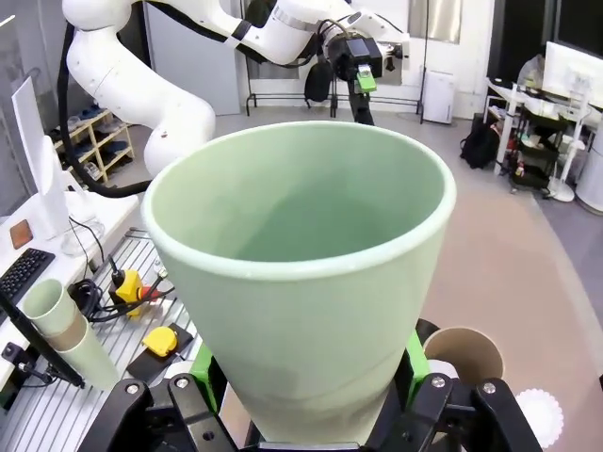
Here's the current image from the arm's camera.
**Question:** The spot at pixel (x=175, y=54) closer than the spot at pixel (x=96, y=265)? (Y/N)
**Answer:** N

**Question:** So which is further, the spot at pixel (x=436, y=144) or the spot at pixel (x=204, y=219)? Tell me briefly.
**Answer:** It would be the spot at pixel (x=436, y=144).

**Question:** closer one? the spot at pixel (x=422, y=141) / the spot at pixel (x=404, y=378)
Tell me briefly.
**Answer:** The spot at pixel (x=404, y=378) is the nearer one.

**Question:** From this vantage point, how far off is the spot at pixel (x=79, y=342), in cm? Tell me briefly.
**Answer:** Estimated at 46.2 cm.

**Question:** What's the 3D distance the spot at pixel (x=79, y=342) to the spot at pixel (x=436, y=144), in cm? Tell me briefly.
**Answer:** Around 330.4 cm.

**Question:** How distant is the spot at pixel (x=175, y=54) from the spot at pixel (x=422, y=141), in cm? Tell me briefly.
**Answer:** They're about 293.1 cm apart.

